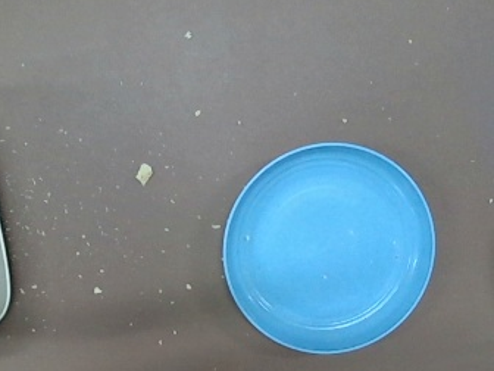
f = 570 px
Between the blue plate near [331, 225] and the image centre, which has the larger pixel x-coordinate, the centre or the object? The object
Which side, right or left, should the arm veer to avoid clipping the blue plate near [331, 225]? Left
